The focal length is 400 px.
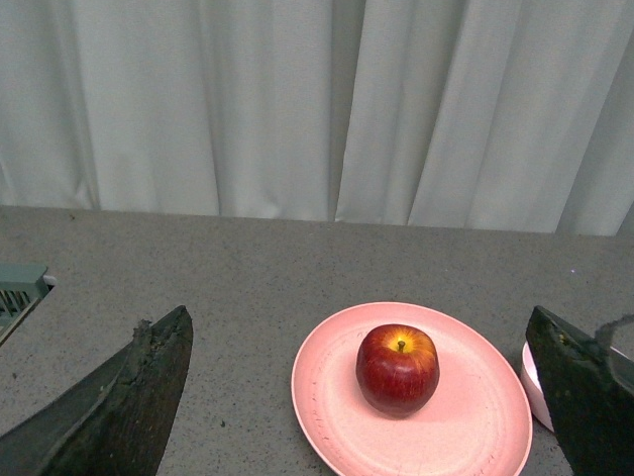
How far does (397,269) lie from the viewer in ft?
1.950

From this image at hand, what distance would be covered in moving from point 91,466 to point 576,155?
75.1 cm

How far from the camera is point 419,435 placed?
0.368 meters

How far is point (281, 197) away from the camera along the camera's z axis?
683 mm

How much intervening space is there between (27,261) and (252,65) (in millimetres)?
427

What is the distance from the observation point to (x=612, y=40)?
1.802ft

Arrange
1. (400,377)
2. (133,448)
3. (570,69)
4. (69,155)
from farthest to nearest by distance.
(69,155) > (570,69) > (400,377) > (133,448)

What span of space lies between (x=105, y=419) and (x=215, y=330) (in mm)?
425

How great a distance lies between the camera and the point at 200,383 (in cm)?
41.1

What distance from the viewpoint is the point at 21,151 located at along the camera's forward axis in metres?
0.646

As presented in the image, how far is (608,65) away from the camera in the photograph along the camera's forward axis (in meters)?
0.565

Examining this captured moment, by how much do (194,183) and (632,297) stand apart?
0.693m

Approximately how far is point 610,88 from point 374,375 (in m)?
0.575

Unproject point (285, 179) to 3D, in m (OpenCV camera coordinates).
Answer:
(-0.052, -0.096, 0.664)

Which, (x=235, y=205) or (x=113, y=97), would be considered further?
(x=235, y=205)

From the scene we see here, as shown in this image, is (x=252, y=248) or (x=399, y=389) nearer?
(x=399, y=389)

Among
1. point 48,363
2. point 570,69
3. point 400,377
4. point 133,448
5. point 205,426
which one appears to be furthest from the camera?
point 570,69

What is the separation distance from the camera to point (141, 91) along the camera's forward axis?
1.942 feet

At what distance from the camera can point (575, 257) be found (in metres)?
0.655

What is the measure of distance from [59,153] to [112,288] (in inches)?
10.98

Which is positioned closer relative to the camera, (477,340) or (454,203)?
(477,340)

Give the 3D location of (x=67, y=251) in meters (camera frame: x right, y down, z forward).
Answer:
(-0.373, 0.020, 0.598)

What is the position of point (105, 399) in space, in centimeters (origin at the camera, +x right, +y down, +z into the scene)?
(-3.6, 2.7, 6.7)
